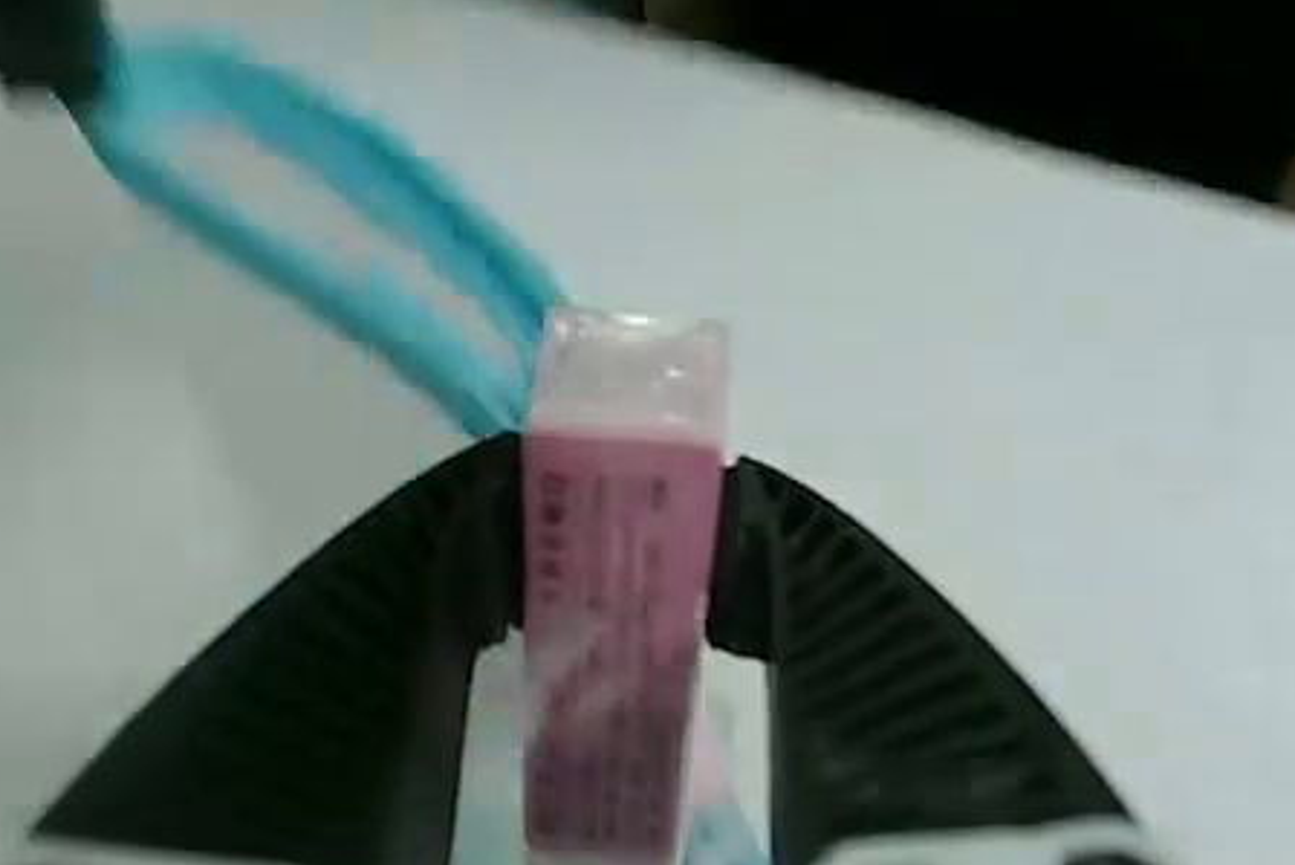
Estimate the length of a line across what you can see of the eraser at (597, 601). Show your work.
Actual span ≈ 1.8 cm
Opposite edges: (525, 595), (707, 612)
Apparent span = √((707 - 525)² + (612 - 595)²) = 183 px
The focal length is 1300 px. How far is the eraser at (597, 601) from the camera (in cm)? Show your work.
Depth = focal length · actual span / apparent span = 1300 · 1.8 / 183 = 12.8 cm
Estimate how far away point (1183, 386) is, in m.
0.39
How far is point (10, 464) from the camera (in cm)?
40.4
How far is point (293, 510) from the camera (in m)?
0.39
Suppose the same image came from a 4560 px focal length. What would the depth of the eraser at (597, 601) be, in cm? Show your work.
Depth = focal length · actual span / apparent span = 4560 · 1.8 / 183 = 44.9 cm
